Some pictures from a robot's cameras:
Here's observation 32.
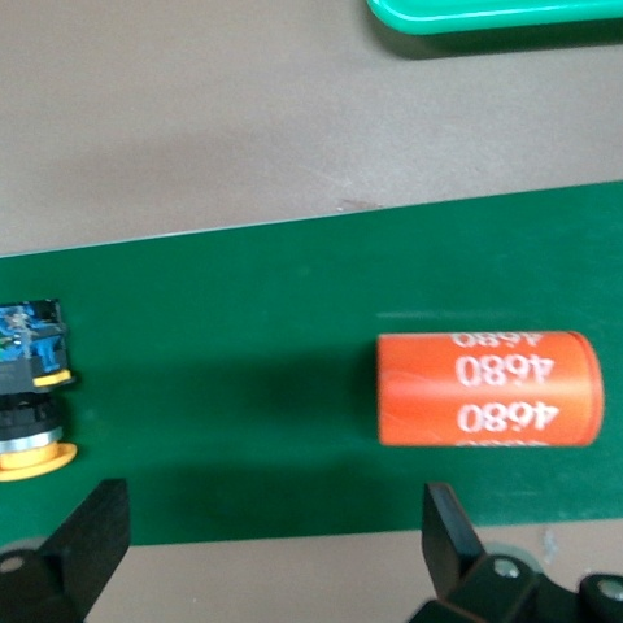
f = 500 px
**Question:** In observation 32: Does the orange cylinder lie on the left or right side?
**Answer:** Right

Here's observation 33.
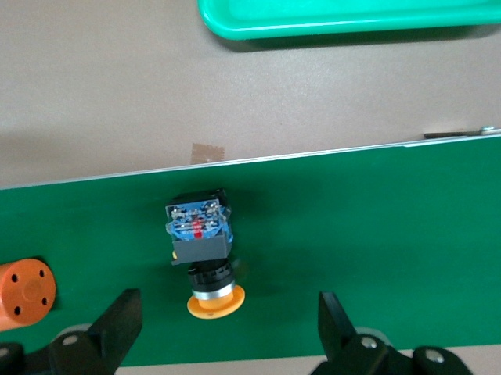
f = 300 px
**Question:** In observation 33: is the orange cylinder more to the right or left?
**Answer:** Left

